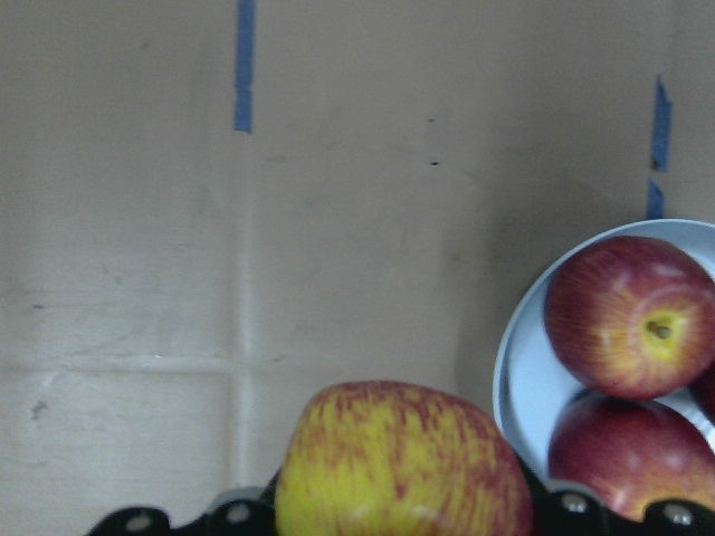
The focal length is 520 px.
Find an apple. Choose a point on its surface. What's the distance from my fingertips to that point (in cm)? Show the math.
Where the fingertips would meet: at (399, 458), depth ~ 16.0 cm
Apple: at (396, 458), depth ~ 11.0 cm
Forward = object depth - fingertip depth = 11.0 - 16.0 = -5.0 cm
Right of the fingertips ~ -0.4 cm
Down from the fingertips ~ -1.9 cm
Total distance = sqrt(forward**2 + right**2 + down**2) = sqrt((-5.0)**2 + (-0.4)**2 + (-1.9)**2) = 5.4 cm
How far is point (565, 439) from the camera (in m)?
0.266
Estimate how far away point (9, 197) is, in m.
0.287
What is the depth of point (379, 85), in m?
0.285
